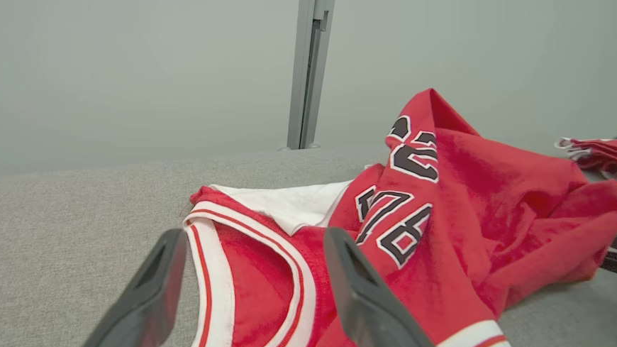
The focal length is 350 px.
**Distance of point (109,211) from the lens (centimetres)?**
28.6 cm

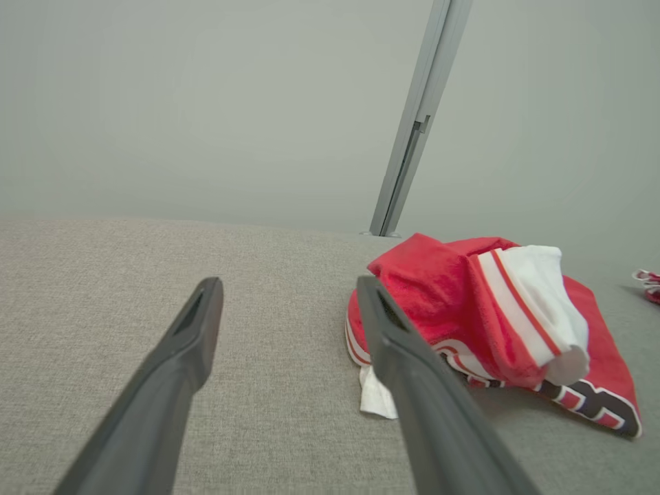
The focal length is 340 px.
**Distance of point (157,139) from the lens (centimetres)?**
60.9 cm

